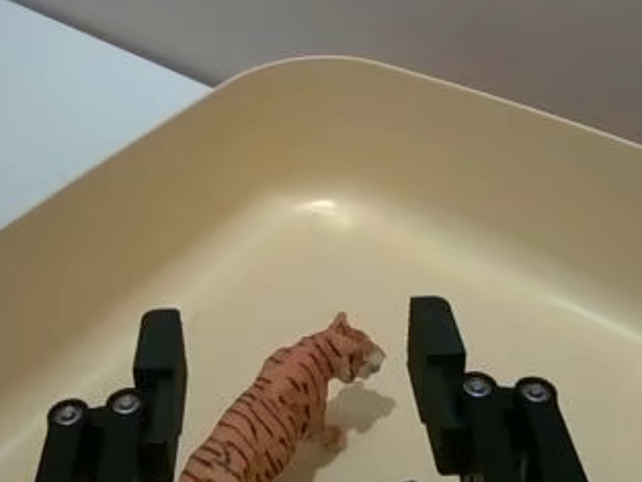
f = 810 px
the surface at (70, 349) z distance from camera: 339 mm
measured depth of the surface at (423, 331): 164 mm
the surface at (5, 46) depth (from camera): 554 mm
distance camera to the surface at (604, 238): 328 mm
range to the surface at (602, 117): 335 mm
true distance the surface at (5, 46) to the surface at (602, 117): 414 mm
